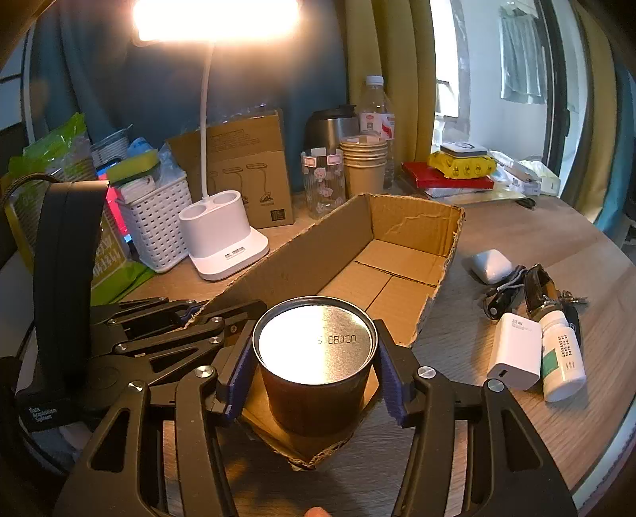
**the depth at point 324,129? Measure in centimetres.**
approx. 37.2 centimetres

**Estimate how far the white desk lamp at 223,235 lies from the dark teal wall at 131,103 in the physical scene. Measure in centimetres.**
approx. 37.2 centimetres

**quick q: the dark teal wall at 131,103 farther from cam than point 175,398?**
yep

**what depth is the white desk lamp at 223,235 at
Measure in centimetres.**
approx. 31.2 centimetres

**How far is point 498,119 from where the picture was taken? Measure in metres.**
approx. 1.589 metres

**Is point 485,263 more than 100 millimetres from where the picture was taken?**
yep

